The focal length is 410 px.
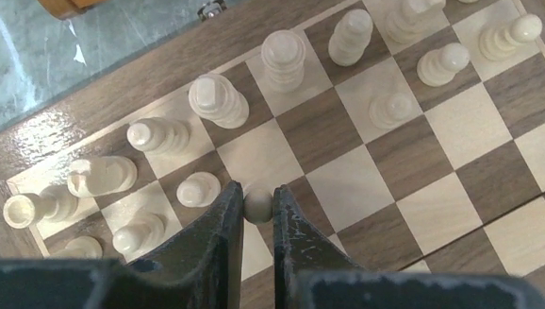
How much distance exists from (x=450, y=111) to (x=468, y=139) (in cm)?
1.5

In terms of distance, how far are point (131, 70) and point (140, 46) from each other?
0.031m

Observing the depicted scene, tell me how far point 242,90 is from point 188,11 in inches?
2.40

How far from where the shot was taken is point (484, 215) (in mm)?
185

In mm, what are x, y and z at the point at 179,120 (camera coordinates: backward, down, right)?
(-190, -16, -43)

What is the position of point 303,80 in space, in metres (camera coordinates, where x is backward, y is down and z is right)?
(-0.188, -0.034, 0.014)

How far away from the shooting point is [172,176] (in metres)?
0.190

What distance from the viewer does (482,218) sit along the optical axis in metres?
0.185

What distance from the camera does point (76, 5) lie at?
0.194 metres

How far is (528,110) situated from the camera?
0.603 ft

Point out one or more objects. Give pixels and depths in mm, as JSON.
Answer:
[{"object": "cream pawn", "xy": [258, 203], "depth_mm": 159}]

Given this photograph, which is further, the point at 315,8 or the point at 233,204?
the point at 315,8

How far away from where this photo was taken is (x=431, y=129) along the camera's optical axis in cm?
18.6

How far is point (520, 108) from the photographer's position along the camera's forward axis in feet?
0.604

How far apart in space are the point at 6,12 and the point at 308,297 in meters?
0.250

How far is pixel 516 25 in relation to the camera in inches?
6.30

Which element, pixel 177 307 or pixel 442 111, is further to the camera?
pixel 442 111

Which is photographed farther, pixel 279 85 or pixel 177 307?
pixel 279 85
